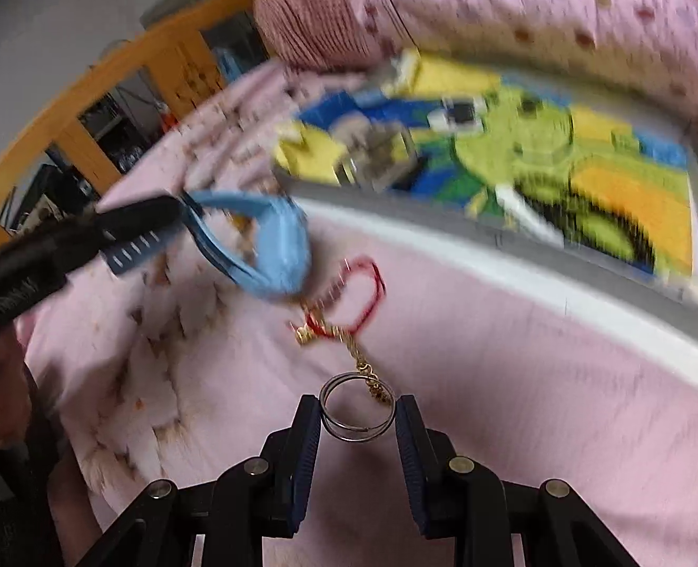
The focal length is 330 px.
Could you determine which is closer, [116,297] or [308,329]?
[308,329]

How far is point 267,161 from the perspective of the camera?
12.09 inches

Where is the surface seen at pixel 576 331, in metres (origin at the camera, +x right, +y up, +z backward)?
(0.119, -0.022, -0.138)

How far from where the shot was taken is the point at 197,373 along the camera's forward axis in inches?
7.29

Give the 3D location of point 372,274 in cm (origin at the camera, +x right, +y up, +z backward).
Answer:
(1.4, 0.5, -19.5)

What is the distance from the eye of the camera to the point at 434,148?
0.813 ft

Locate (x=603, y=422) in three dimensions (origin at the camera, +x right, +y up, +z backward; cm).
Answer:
(12.1, -6.1, -10.7)

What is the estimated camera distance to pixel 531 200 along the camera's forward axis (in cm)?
18.3

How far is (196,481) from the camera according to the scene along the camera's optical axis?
5.64 inches

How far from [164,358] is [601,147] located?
0.393 metres

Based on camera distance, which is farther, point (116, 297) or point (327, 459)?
point (116, 297)

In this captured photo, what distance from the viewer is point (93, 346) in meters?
0.242

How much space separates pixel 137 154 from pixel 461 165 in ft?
6.556

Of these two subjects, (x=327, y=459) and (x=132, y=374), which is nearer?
(x=327, y=459)

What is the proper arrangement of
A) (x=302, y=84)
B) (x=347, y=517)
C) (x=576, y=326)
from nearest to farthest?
1. (x=347, y=517)
2. (x=576, y=326)
3. (x=302, y=84)

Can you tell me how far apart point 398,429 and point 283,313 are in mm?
111

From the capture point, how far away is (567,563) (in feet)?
0.112

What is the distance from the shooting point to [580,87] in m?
0.223

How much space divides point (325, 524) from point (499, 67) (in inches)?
16.46

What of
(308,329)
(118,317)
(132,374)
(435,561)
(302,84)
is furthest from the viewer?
(302,84)

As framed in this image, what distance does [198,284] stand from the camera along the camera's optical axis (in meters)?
0.238

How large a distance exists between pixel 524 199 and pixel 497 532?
0.192m

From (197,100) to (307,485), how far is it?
0.593 metres
